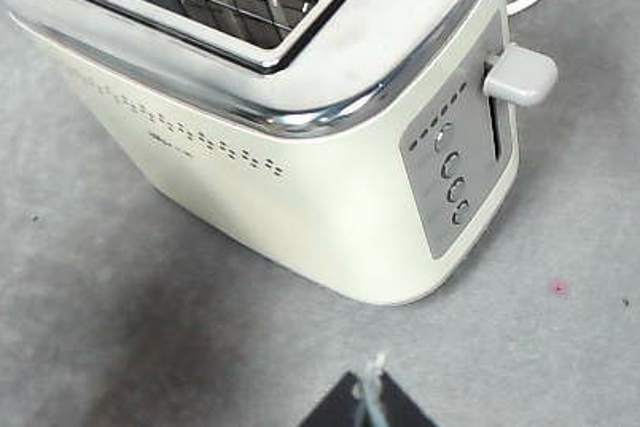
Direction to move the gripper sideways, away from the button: left.
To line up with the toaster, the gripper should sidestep left.
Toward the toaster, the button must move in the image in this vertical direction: up.
